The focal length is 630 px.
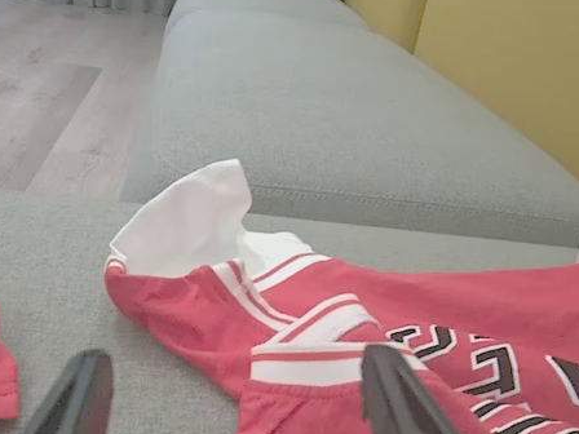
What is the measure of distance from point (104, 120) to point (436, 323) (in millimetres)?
1653

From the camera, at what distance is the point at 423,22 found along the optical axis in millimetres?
1648

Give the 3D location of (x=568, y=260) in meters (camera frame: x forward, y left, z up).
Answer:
(0.500, -0.211, -0.034)

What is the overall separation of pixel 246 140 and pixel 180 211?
36.9 cm

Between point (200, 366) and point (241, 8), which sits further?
point (241, 8)

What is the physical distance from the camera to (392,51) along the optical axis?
1385 millimetres

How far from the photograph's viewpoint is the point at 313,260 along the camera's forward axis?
0.375 meters

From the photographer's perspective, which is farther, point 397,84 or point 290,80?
point 397,84

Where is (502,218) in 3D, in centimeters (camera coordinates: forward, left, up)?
(70.5, -22.6, -0.4)

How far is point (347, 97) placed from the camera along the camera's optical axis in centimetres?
88.8

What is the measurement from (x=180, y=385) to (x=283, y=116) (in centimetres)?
53.8

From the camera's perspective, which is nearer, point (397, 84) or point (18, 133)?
point (397, 84)

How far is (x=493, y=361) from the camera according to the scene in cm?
30.1

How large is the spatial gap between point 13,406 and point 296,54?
962mm

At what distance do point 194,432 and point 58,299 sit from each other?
0.121 meters

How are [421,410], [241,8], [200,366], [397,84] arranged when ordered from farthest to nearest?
[241,8]
[397,84]
[200,366]
[421,410]

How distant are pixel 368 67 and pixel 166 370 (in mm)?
920

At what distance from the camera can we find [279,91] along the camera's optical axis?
0.877m

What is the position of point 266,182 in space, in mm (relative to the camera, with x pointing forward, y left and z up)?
(663, 24, 34)

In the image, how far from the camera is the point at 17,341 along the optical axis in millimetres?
289

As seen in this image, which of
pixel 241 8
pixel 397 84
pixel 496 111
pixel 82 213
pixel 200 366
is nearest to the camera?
pixel 200 366

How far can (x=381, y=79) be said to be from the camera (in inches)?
41.76

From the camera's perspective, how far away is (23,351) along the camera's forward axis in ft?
0.926
